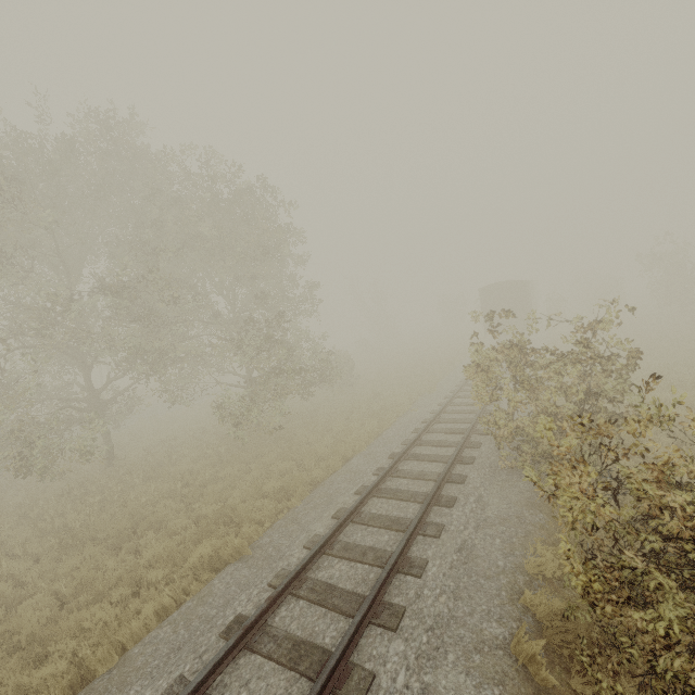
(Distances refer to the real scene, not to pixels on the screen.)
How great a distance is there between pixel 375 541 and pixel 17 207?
13497mm

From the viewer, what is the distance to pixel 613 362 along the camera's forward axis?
722 centimetres

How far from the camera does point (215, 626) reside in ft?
18.3

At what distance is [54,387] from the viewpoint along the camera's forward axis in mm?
17812

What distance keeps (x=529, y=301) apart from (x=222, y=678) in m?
30.7

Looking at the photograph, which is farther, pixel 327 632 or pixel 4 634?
pixel 4 634

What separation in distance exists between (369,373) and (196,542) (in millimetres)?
18700

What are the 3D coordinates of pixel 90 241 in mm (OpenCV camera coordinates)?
(-11461, -4725, 15508)

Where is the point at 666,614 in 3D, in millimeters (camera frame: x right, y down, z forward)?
(2814, 2354, 3068)

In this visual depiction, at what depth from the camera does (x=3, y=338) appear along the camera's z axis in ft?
38.0

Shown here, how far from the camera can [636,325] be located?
27.1 meters

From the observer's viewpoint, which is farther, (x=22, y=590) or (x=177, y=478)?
(x=177, y=478)

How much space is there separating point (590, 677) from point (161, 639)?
621 centimetres

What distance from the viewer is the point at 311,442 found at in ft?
48.4

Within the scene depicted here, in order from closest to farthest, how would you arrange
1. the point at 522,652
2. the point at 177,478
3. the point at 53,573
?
the point at 522,652 → the point at 53,573 → the point at 177,478

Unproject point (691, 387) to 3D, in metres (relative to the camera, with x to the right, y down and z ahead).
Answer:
(12.70, 1.46, 12.84)

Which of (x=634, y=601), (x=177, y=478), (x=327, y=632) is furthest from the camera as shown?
(x=177, y=478)

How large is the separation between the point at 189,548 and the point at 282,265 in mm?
13658

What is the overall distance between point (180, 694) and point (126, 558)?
560cm

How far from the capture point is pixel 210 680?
180 inches

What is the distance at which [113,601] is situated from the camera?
23.5 ft

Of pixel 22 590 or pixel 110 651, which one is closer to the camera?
pixel 110 651
